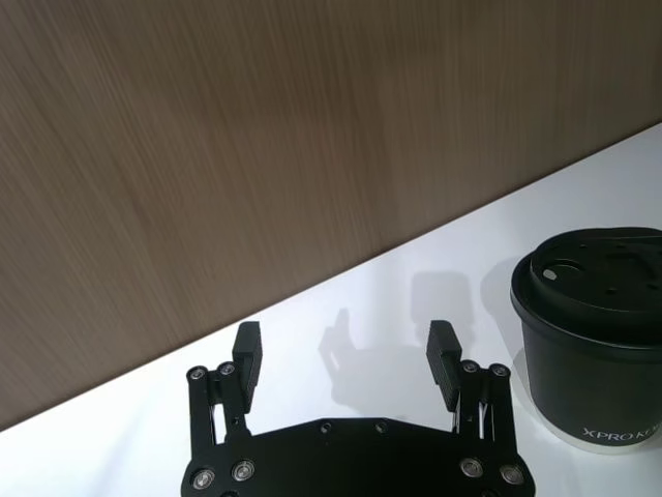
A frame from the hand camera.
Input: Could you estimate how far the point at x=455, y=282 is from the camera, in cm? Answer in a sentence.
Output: The point at x=455, y=282 lies at roughly 38.3 centimetres from the camera.
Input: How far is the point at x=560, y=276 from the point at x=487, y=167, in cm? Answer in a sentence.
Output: A straight line from the point at x=560, y=276 to the point at x=487, y=167 would be 32.0 centimetres long.
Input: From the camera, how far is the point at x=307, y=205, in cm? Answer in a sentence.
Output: The distance from the camera to the point at x=307, y=205 is 39.6 centimetres.
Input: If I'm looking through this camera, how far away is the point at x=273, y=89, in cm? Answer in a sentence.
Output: The distance from the camera to the point at x=273, y=89 is 34.0 centimetres.
